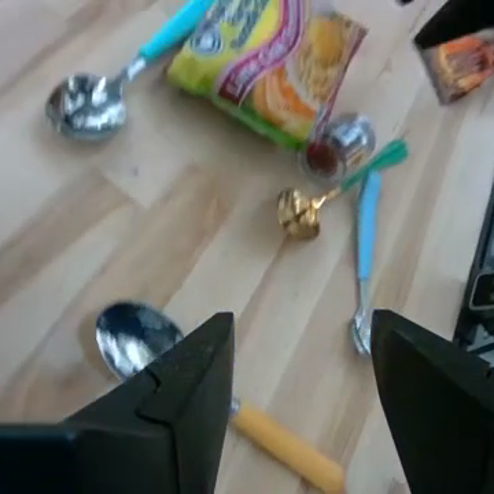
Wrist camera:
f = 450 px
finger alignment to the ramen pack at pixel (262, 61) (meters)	left 0.012; up 0.073
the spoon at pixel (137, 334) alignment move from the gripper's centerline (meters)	left 0.076; down 0.063
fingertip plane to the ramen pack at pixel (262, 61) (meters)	0.219
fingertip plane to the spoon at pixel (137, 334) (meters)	0.103
